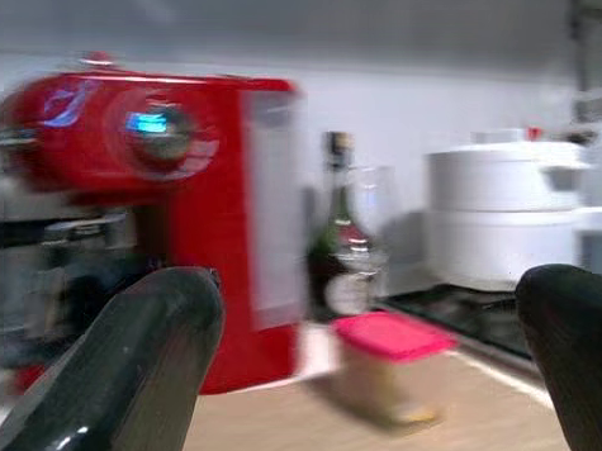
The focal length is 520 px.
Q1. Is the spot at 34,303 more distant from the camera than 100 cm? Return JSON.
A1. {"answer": false}

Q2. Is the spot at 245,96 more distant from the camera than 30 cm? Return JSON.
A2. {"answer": true}

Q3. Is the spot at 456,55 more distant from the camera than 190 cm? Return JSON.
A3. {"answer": false}

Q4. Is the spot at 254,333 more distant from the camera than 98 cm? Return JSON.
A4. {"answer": false}

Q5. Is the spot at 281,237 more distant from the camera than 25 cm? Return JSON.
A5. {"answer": true}

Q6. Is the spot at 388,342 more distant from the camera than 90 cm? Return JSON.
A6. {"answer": false}

